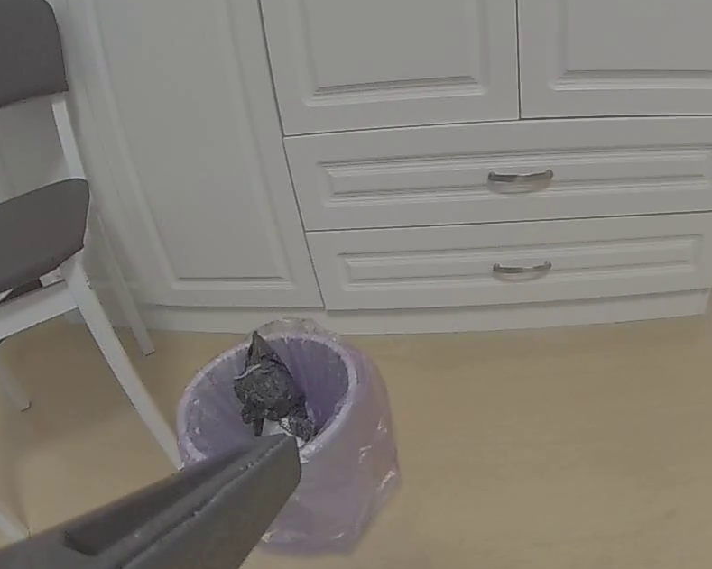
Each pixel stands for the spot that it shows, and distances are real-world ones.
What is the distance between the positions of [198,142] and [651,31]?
793 mm

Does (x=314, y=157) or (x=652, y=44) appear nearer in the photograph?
(x=652, y=44)

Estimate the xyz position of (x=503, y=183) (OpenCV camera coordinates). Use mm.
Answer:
(239, -165, 732)

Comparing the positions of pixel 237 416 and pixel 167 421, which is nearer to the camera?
pixel 237 416

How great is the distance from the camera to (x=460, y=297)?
900mm

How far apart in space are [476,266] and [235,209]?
465 millimetres

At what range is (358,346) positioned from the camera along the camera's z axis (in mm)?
998

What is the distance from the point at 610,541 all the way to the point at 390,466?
31.6 cm

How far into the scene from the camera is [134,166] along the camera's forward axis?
2.972 feet

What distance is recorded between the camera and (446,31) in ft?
2.045

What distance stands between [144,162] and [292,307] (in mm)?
409

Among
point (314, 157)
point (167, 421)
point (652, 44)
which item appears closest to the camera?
point (652, 44)

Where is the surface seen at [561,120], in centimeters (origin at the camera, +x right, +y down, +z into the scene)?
(31.4, -25.5, 65.0)

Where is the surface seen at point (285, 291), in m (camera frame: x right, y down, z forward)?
(-0.144, 0.016, 0.992)

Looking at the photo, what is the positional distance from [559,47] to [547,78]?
5.3 cm

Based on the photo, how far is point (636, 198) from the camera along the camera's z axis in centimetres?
68.9

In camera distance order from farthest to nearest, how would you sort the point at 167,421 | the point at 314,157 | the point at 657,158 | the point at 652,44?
the point at 167,421
the point at 314,157
the point at 657,158
the point at 652,44

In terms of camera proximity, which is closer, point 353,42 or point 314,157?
point 353,42

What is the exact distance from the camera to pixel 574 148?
2.195 feet

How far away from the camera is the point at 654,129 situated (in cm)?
61.3

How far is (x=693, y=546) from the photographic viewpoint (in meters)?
0.485

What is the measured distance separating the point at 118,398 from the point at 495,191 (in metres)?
0.880

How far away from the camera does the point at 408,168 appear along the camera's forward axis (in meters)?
0.765
